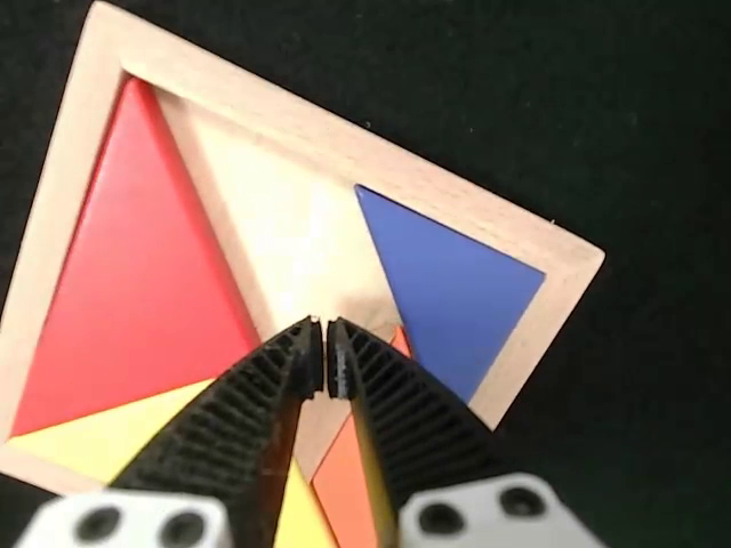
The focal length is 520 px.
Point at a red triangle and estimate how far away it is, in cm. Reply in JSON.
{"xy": [125, 263], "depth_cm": 12.4}
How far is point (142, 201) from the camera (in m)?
0.120
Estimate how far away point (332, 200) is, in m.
0.125
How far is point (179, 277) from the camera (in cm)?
12.5
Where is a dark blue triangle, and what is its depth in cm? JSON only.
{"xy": [450, 287], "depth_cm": 12.7}
